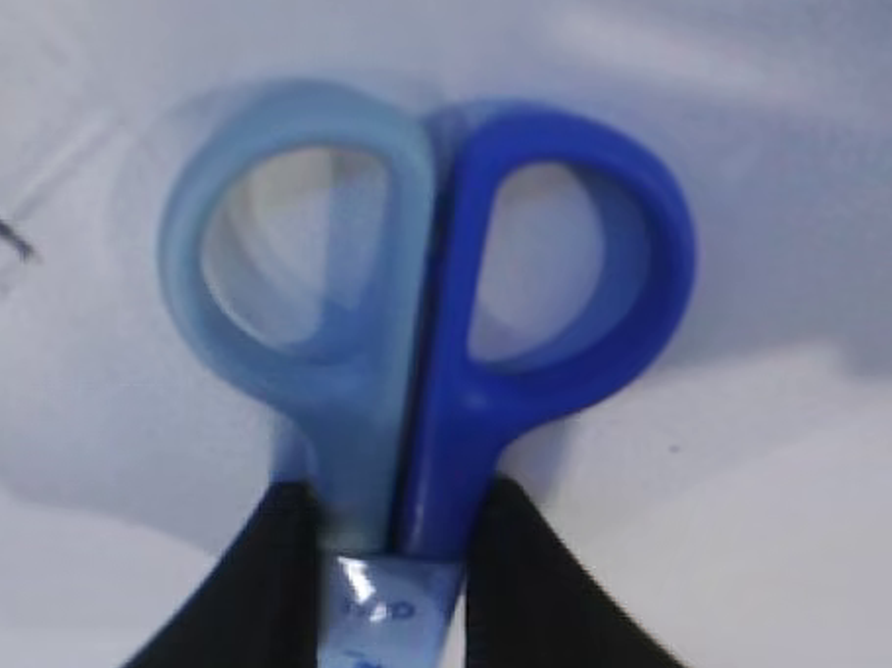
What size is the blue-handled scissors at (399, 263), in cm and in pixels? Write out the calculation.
Actual size ≈ 4.6 cm
Endpoints: (244, 111), (556, 416)
Size in pixels = √((556 - 244)² + (416 - 111)²) = 436 px
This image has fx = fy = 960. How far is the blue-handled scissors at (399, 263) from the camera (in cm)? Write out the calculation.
Distance = focal length × actual size / size in pixels = 960 × 4.6 / 436 = 10.1 cm
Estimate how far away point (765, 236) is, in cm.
9.7
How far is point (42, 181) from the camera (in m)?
0.095
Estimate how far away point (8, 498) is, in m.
0.118
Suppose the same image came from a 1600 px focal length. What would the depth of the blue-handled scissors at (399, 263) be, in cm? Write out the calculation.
Distance = focal length × actual size / size in pixels = 1600 × 4.6 / 436 = 16.9 cm
